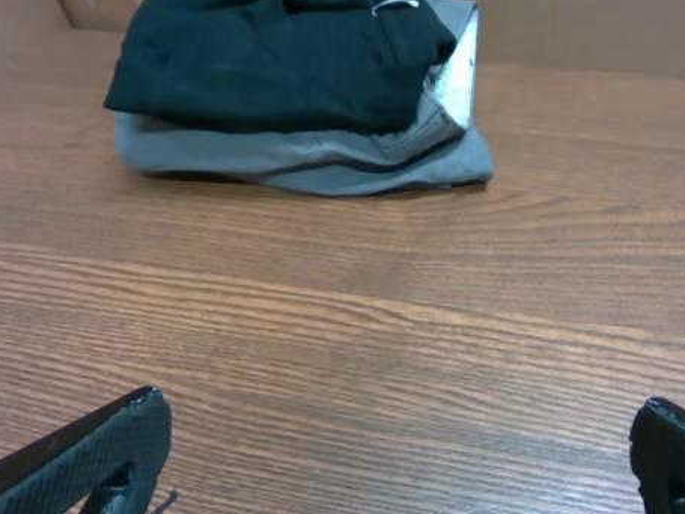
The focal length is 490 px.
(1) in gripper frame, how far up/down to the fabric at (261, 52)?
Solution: It's 44 millimetres up.
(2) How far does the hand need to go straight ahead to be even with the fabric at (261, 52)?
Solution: Roughly 277 millimetres ahead of the tips.
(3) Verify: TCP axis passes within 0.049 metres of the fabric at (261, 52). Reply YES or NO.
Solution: NO
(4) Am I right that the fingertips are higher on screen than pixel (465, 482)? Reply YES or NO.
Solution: YES.
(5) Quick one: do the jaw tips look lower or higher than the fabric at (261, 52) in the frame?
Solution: The jaw tips are lower in the frame.
